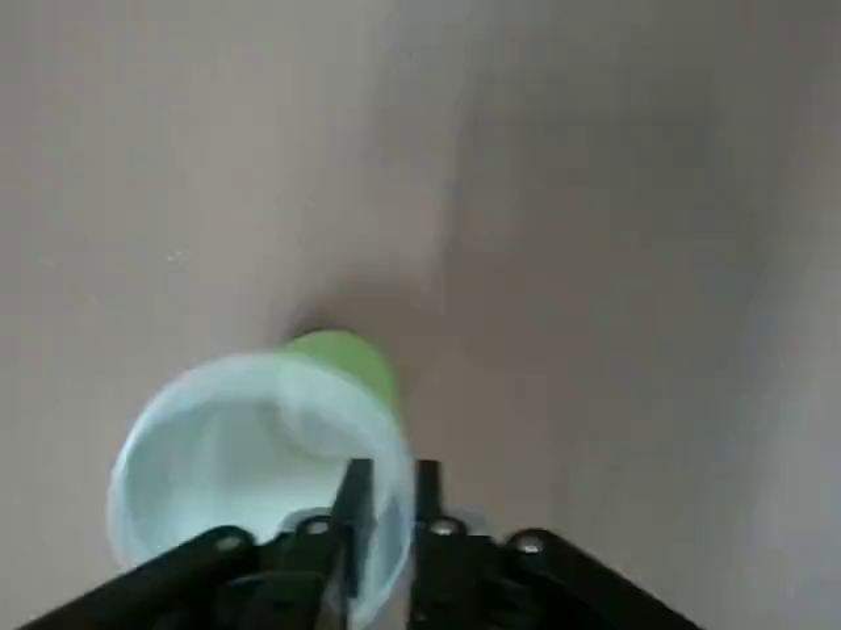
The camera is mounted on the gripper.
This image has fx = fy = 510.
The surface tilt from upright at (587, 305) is 90 deg.
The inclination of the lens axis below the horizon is 86 deg.
